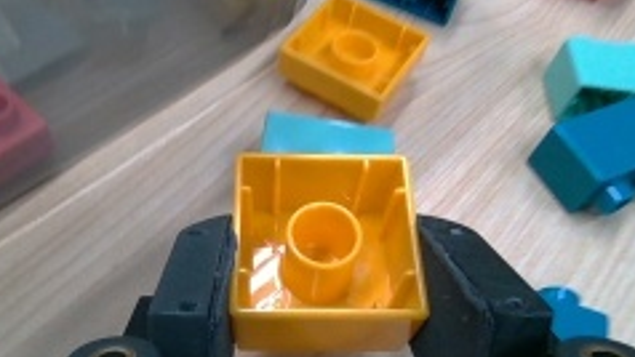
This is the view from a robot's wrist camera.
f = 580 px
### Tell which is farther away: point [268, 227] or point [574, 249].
point [574, 249]

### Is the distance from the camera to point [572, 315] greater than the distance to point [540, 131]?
no

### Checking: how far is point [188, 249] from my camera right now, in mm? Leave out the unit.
87

